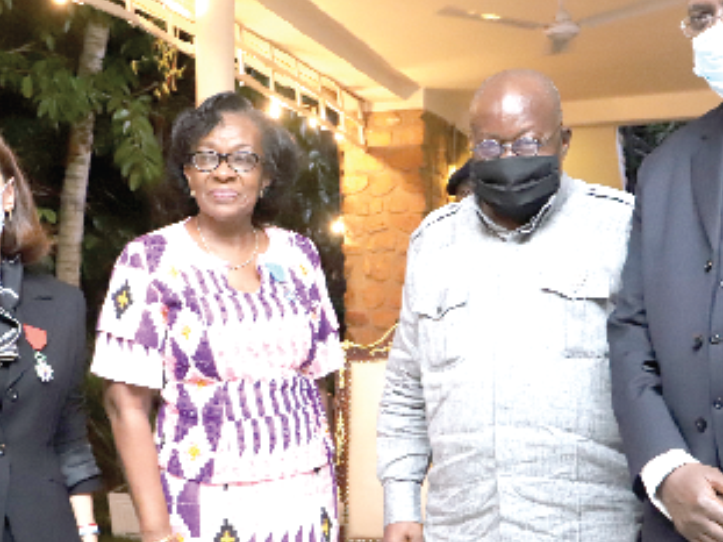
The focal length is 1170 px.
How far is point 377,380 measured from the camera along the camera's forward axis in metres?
3.36

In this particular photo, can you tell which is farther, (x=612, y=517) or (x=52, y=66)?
(x=52, y=66)

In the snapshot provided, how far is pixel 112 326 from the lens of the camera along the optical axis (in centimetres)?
209

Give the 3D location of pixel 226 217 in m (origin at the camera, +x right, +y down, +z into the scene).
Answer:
(-0.25, -0.10, 2.18)

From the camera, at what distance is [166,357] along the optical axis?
6.94 ft

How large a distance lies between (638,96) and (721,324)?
10.4 m

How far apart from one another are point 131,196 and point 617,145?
6572 millimetres

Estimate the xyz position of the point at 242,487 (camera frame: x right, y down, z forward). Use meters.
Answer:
(-0.21, 0.39, 2.09)

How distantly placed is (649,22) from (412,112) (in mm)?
2684

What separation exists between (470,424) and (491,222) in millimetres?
362

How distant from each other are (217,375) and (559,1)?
6.00 m

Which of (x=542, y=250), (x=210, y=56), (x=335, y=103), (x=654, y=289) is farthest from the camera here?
(x=335, y=103)

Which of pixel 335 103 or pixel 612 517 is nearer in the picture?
pixel 612 517

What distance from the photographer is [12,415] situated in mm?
1814

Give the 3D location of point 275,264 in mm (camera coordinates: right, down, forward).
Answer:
(-165, -13, 2255)

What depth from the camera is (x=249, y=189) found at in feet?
7.21

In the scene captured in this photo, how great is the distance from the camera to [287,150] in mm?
2361

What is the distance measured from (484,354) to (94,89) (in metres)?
5.75

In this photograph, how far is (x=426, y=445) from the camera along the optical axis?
224cm

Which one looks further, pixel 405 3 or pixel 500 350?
pixel 405 3

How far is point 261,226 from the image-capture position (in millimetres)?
2338

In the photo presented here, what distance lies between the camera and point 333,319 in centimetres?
234

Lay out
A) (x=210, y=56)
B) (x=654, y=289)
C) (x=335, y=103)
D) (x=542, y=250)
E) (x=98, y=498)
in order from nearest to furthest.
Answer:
(x=654, y=289) < (x=542, y=250) < (x=210, y=56) < (x=98, y=498) < (x=335, y=103)
